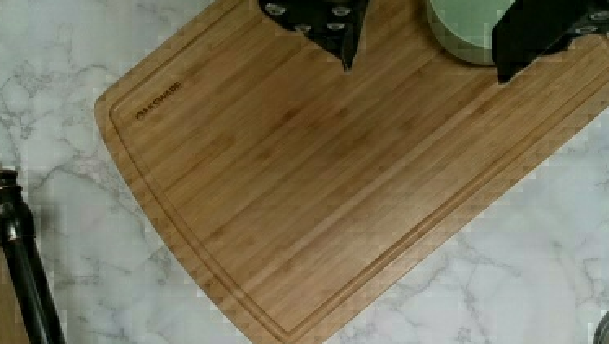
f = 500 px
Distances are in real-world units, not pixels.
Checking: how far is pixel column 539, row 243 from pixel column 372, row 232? 14.1 centimetres
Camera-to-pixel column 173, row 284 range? 45.4 centimetres
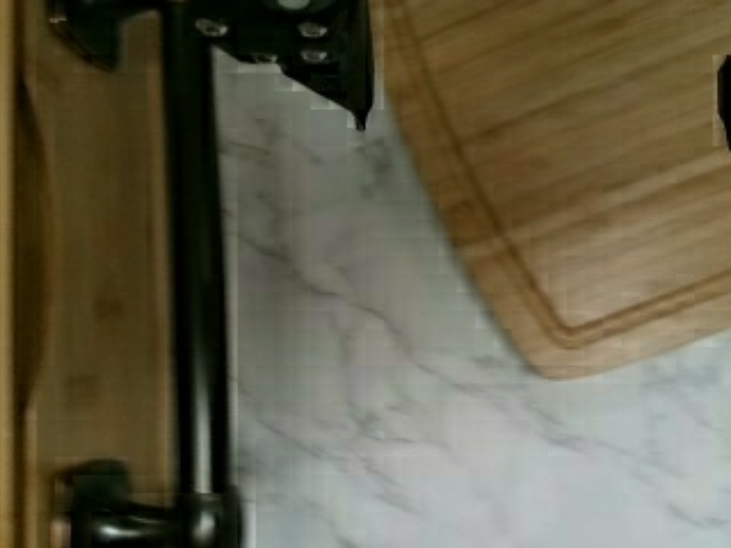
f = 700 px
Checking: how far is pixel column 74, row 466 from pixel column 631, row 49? 30.8 centimetres
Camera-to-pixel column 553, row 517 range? 33.6 centimetres
